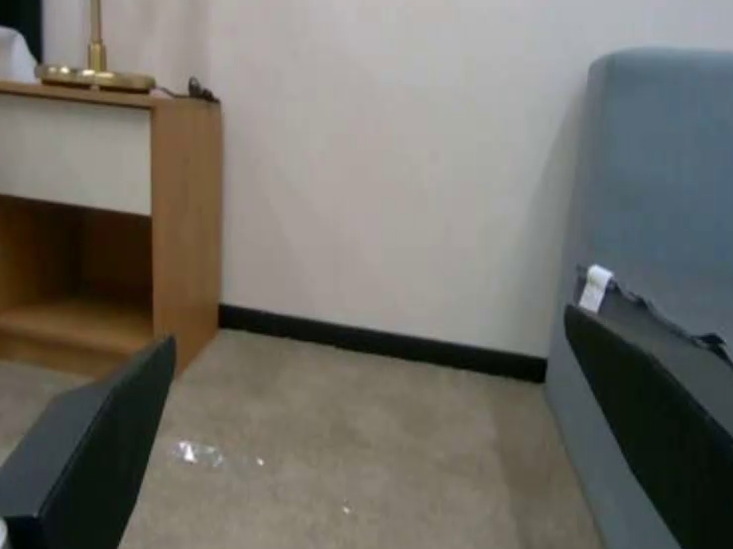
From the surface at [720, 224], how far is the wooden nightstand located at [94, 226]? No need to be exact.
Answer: 137 cm
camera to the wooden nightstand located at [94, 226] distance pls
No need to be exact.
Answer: 122 cm
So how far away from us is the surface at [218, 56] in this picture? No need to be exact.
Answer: 114 cm
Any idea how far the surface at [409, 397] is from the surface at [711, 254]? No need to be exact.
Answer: 60 cm
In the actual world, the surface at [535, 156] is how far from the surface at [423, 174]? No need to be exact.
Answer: 25 cm
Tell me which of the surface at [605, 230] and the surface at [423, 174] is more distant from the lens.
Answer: the surface at [423, 174]
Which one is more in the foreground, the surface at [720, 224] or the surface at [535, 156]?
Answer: the surface at [720, 224]
